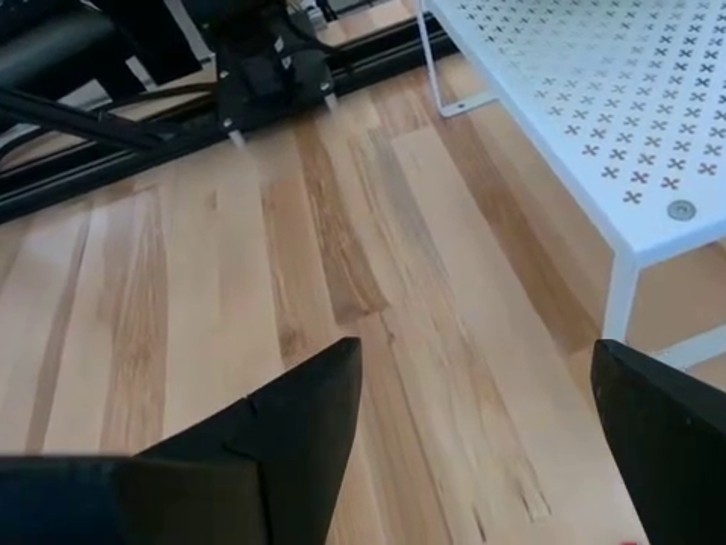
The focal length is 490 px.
### In the approach direction, what's the distance between the fingertips and the white perforated rack at x=708, y=112?
~12.1 centimeters

### In the image seen by the wrist camera, must the arm shift upward or downward to aim at the white perforated rack at x=708, y=112?
up

### Lateral shift needed to align the end effector with the white perforated rack at x=708, y=112?
right: 10.6 centimeters

